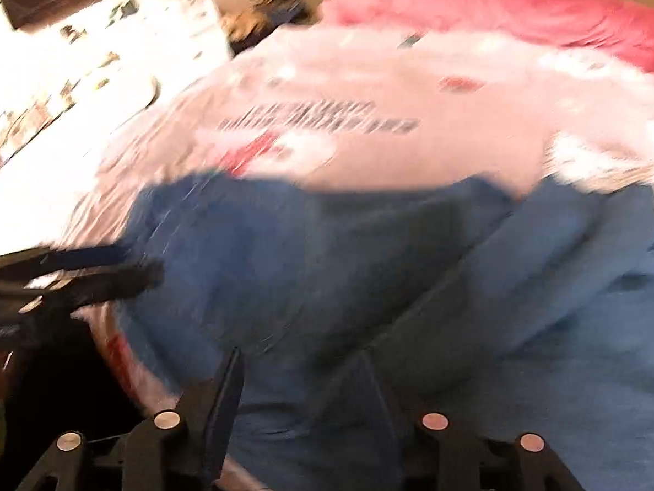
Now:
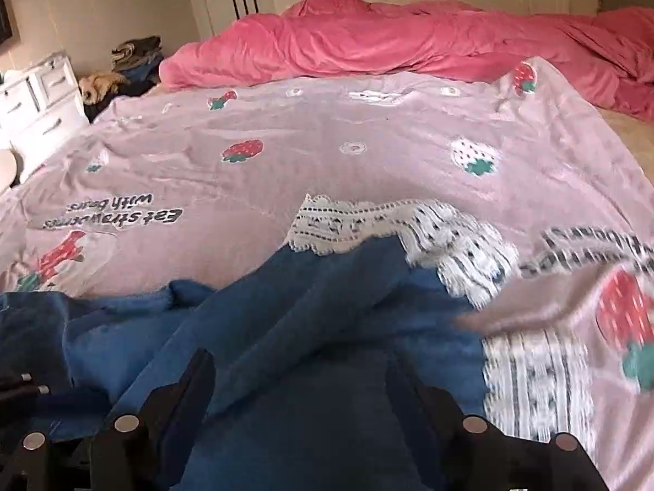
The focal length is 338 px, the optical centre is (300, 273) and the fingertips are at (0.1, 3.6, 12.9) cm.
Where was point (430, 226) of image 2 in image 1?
out of view
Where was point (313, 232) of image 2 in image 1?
[571, 169]
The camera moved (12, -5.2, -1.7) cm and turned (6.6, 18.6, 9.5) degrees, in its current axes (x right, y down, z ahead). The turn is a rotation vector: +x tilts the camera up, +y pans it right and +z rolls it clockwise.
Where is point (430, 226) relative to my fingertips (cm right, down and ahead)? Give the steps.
In image 1: out of view, so can't triangulate
Estimated depth ≈ 24.2 cm
Right of the camera ≈ 9.9 cm
Down from the camera ≈ -3.5 cm
From the fingertips = (right, down, depth) - fingertips = (9.9, -3.5, 24.2) - (0.1, 3.6, 12.9) = (9.8, -7.1, 11.3) cm
Would closing now pinch that exact spot? no
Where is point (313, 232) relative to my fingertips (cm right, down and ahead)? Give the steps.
In image 1: (571, 169)
Lens distortion: too large to triangulate
Estimated depth ≈ 29.7 cm
Right of the camera = (x - centre x) · depth / focal length = (313 - 300) · 29.7 / 338 = 1.1 cm
Down from the camera = (y - centre y) · depth / focal length = (232 - 273) · 29.7 / 338 = -3.6 cm
From the fingertips = (right, down, depth) - fingertips = (1.1, -3.6, 29.7) - (0.1, 3.6, 12.9) = (1.0, -7.2, 16.8) cm
Would closing now pinch that exact spot? no
